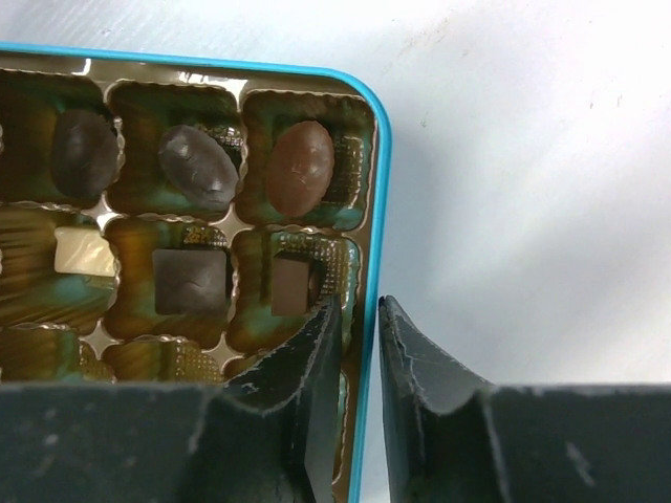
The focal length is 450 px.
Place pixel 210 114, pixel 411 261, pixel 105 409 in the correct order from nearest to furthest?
pixel 105 409, pixel 210 114, pixel 411 261

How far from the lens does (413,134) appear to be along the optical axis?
0.613 feet

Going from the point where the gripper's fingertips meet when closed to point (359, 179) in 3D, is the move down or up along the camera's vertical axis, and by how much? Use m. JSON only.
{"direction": "up", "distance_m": 0.045}

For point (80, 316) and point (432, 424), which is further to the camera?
point (80, 316)

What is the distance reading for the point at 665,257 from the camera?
182mm

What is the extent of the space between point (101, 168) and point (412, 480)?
0.530 ft

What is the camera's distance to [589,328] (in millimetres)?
188

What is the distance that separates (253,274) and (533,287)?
0.383 feet

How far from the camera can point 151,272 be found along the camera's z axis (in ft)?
0.60

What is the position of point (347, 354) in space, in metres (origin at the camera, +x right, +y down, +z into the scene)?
(0.004, 0.035, 0.154)

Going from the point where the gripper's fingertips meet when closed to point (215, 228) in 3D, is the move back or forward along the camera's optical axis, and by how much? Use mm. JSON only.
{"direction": "forward", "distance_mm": 26}

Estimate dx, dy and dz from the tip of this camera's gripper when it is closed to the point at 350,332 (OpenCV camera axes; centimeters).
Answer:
(-0.3, 1.0, 0.4)

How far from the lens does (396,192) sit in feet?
0.62

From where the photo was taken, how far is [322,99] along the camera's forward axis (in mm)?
154

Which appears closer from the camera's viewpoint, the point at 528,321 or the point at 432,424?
the point at 432,424

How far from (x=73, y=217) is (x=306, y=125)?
0.326 feet

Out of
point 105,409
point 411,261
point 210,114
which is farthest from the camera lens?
point 411,261

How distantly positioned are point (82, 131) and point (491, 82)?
6.26 inches

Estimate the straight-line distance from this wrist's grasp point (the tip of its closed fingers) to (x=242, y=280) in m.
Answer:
0.05

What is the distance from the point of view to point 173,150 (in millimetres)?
170

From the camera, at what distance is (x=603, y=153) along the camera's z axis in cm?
18.0

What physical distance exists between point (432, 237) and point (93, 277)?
0.456 ft

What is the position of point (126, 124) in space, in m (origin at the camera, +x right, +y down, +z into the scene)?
(-0.077, -0.047, 0.172)

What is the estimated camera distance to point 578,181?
0.18 meters

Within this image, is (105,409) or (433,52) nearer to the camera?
(105,409)

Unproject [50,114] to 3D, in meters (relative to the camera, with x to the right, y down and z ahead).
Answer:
(-0.107, -0.051, 0.176)

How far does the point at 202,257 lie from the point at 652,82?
193 millimetres
